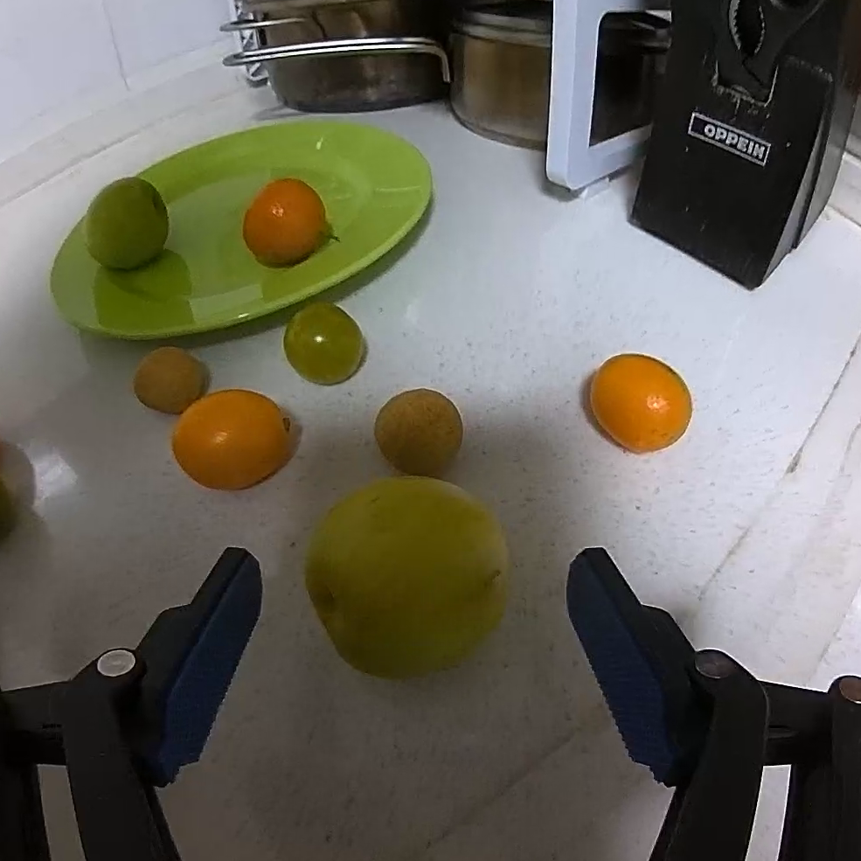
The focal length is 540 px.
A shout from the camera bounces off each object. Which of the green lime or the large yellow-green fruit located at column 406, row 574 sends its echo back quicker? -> The large yellow-green fruit
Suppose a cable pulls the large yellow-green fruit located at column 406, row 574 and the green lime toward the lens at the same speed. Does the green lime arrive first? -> No
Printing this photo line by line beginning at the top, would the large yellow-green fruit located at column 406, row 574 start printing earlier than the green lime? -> No
